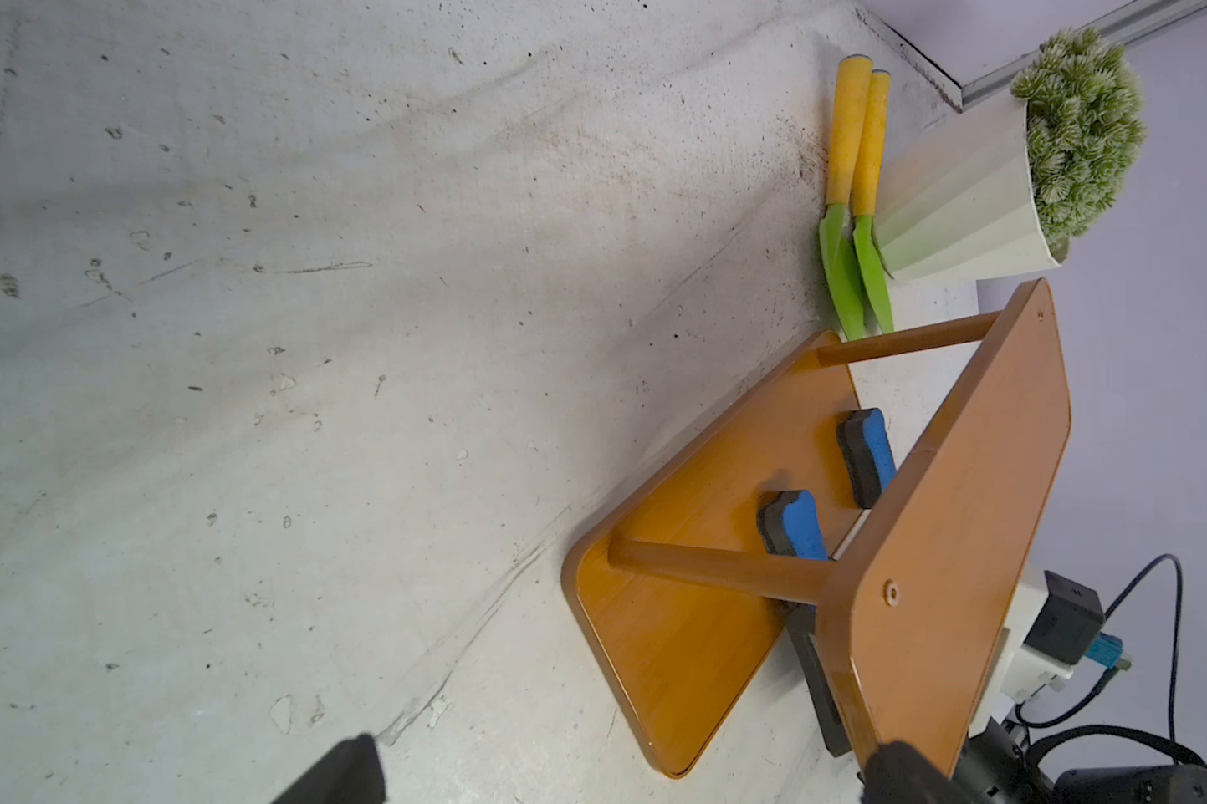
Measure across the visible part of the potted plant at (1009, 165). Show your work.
True size ≈ 12.2 cm
Endpoints: (968, 111), (1068, 243)
Size in the image = √((1068 − 968)² + (243 − 111)²) = 166 px
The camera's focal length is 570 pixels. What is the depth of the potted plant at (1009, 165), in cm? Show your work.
Distance = focal length × true size / size in the image = 570 × 12.2 / 166 = 41.9 cm
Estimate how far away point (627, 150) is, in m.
0.314
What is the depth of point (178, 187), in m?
0.183
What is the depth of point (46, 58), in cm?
16.4
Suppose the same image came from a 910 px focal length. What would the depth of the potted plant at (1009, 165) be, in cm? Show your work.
Distance = focal length × true size / size in the image = 910 × 12.2 / 166 = 66.9 cm
